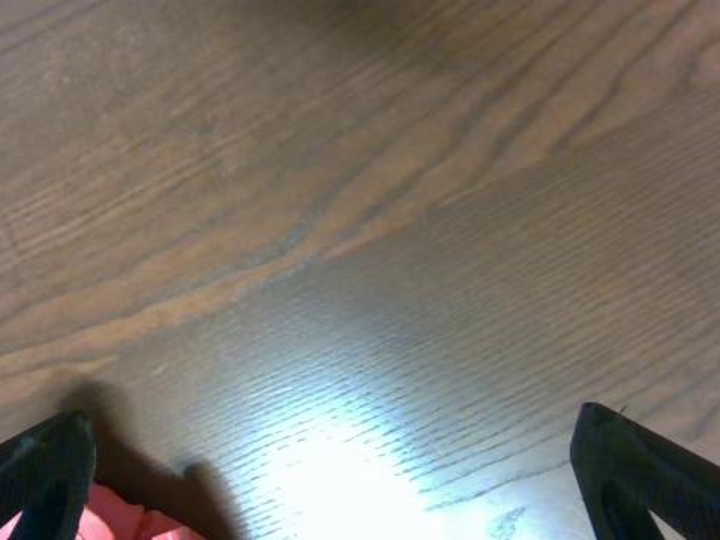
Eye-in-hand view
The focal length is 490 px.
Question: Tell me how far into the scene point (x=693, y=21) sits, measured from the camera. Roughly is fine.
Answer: 27cm

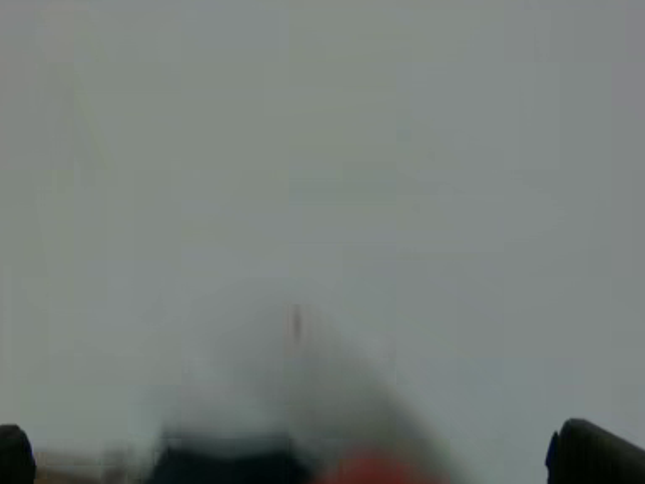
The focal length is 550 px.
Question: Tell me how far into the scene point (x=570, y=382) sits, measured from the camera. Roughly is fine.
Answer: 30cm

